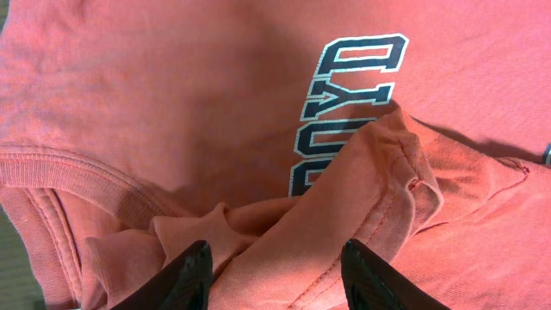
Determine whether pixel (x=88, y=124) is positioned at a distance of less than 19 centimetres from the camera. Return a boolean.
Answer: true
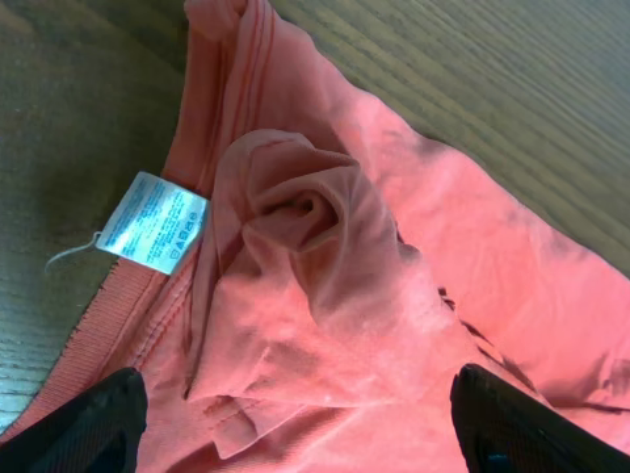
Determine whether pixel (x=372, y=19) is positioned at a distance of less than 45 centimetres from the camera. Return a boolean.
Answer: true
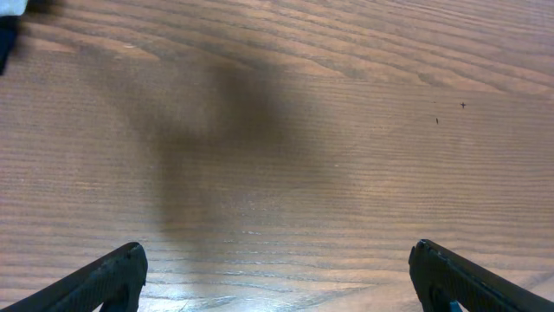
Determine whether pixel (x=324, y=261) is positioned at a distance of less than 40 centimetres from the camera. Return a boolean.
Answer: true
